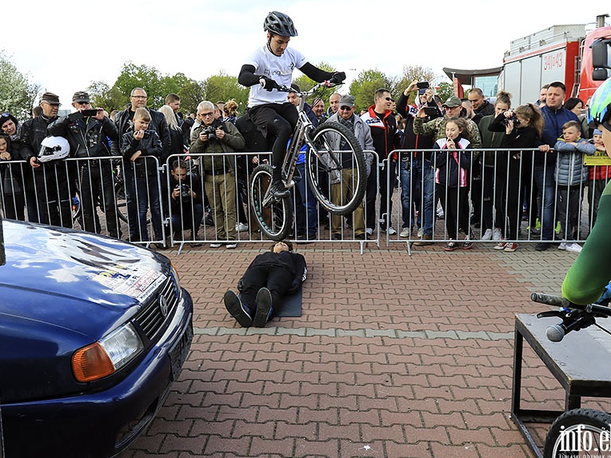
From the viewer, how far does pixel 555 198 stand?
8.41 meters

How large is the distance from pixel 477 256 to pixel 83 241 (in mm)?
5935

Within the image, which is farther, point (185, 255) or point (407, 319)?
point (185, 255)

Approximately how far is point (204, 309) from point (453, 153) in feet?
14.9

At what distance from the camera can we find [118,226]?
29.8 feet

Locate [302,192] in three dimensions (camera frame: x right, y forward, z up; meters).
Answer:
(-0.04, 9.03, 0.59)

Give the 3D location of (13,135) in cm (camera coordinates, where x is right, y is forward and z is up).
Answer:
(-479, 937, 154)

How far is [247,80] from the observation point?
5.48 m

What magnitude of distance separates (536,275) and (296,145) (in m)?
3.67

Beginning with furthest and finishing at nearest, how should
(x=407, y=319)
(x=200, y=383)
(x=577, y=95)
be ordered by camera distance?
1. (x=577, y=95)
2. (x=407, y=319)
3. (x=200, y=383)

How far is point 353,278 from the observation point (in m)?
7.11

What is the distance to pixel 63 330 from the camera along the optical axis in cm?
265

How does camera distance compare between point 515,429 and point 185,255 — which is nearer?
point 515,429

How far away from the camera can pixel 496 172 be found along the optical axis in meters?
8.53

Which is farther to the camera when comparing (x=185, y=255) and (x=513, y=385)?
(x=185, y=255)

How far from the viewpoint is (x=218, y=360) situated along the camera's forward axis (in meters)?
4.68

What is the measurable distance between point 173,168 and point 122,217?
7.15ft

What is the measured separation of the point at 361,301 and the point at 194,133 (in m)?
4.62

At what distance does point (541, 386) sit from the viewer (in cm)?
409

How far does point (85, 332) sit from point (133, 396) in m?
0.39

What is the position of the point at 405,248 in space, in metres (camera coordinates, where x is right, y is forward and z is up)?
(1.56, 8.66, -0.30)

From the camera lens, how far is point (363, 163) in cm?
525

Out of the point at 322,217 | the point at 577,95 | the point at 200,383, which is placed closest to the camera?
the point at 200,383
